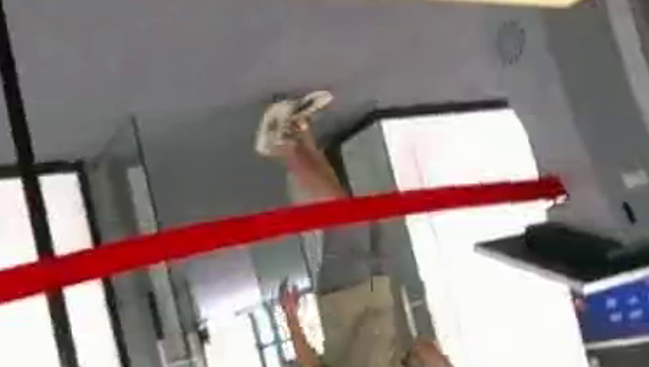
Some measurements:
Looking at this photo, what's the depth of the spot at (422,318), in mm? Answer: 3354 millimetres
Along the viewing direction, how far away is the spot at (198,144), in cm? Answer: 349.7 centimetres
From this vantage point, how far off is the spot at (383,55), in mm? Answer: 2964 millimetres
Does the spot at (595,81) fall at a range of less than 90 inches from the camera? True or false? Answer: true
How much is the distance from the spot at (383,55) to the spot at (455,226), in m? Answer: 0.911 metres
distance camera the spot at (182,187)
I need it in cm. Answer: 363.8 centimetres
